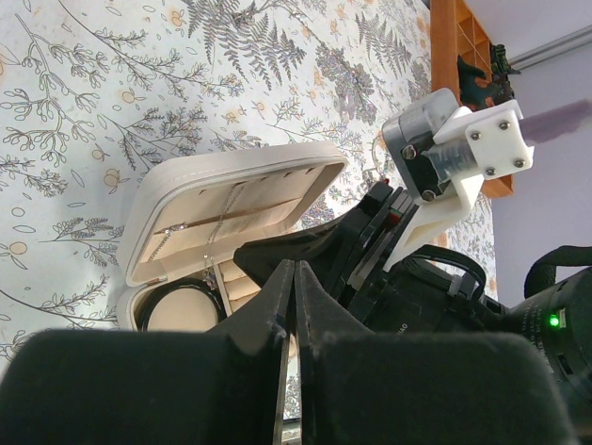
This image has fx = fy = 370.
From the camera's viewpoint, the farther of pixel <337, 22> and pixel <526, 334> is pixel <337, 22>.
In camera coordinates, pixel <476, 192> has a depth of 14.9 cm.
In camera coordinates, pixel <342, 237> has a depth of 17.8 cm.
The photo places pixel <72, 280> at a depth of 24.3 cm.
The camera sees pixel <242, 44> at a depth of 37.4 cm.
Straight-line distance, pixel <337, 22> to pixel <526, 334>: 47.6 cm.
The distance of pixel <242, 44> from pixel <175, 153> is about 14.8 cm.
